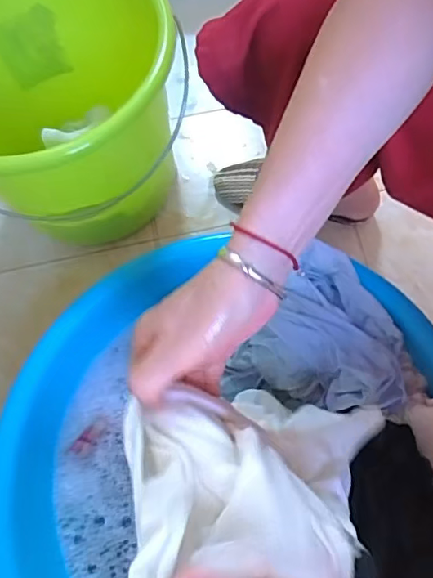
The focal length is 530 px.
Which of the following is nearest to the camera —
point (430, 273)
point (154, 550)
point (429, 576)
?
point (154, 550)

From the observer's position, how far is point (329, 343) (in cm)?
54.7

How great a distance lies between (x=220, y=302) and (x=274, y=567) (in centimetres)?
13.8

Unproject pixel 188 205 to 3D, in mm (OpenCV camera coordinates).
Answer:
(-40, -134, 817)

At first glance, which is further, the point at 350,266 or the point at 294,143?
the point at 350,266

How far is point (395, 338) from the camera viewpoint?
571mm

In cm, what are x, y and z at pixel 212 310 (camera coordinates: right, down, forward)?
(0.0, 1.1, 31.4)

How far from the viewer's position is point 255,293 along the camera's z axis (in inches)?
12.55

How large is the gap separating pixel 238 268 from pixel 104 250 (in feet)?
1.722

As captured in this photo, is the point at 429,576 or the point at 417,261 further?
the point at 417,261

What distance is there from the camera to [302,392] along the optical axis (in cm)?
58.3

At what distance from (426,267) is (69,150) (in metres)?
0.527

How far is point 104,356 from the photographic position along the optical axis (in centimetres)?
65.6

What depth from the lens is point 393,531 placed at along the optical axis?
527mm

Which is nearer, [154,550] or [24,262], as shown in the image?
[154,550]

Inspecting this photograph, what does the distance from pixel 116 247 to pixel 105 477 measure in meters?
0.325

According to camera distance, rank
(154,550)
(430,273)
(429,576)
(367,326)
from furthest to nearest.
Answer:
1. (430,273)
2. (367,326)
3. (429,576)
4. (154,550)

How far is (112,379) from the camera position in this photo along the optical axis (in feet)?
2.164

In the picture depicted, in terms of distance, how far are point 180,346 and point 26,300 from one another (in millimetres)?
545

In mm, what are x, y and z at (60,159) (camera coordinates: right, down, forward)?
(-149, -129, 519)

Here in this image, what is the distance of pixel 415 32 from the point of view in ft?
0.900

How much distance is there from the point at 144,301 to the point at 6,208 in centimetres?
20.0

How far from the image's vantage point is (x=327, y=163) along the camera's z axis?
0.309 meters
